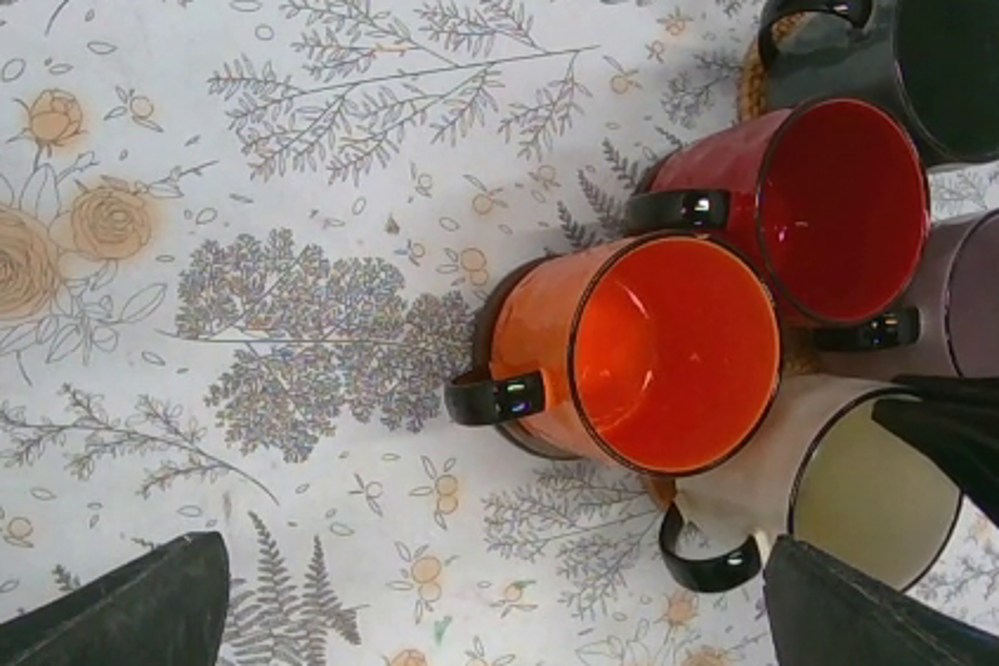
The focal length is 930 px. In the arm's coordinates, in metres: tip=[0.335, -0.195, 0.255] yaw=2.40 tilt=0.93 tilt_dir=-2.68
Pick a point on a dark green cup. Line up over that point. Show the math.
Dark green cup: at (936, 41)
Where the gripper would land: (240, 472)
Error right in the image ≈ 0.267 m
Error up in the image ≈ 0.181 m
Image right, in the arm's axes = (cos(yaw), sin(yaw)) = (cos(2.40), sin(2.40)) = (-0.737, 0.675)
Image up, in the arm's axes = (-sin(yaw), cos(yaw)) = (-0.675, -0.737)
Move = error right · image right + error up · image up = 0.267 · (-0.737, 0.675) + 0.181 · (-0.675, -0.737) = (-0.319, 0.047) m
New position = tip + move = (0.335, -0.195) + (-0.319, 0.047) = (0.016, -0.148) m
Distance to move = √((-0.319)² + 0.047²) = 0.322 m
Lined up to begin with (within 0.02 m)? 0.322 ≥ 0.02, so no
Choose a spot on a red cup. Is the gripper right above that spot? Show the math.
Red cup: at (815, 190)
Where the gripper would land: (240, 472)
Error right in the image ≈ 0.238 m
Error up in the image ≈ 0.123 m
Image right, in the arm's axes = (cos(yaw), sin(yaw)) = (cos(2.40), sin(2.40)) = (-0.737, 0.675)
Image up, in the arm's axes = (-sin(yaw), cos(yaw)) = (-0.675, -0.737)
Move = error right · image right + error up · image up = 0.238 · (-0.737, 0.675) + 0.123 · (-0.675, -0.737) = (-0.258, 0.070) m
New position = tip + move = (0.335, -0.195) + (-0.258, 0.070) = (0.077, -0.125) m
Distance to move = √((-0.258)² + 0.070²) = 0.267 m
Lined up (within 0.02 m)? 0.267 ≥ 0.02, so no
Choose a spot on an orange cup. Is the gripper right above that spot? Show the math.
Orange cup: at (631, 348)
Where the gripper would land: (240, 472)
Error right in the image ≈ 0.164 m
Error up in the image ≈ 0.052 m
Image right, in the arm's axes = (cos(yaw), sin(yaw)) = (cos(2.40), sin(2.40)) = (-0.737, 0.675)
Image up, in the arm's axes = (-sin(yaw), cos(yaw)) = (-0.675, -0.737)
Move = error right · image right + error up · image up = 0.164 · (-0.737, 0.675) + 0.052 · (-0.675, -0.737) = (-0.156, 0.072) m
New position = tip + move = (0.335, -0.195) + (-0.156, 0.072) = (0.179, -0.123) m
Distance to move = √((-0.156)² + 0.072²) = 0.172 m
Lined up (within 0.02 m)? 0.172 ≥ 0.02, so no
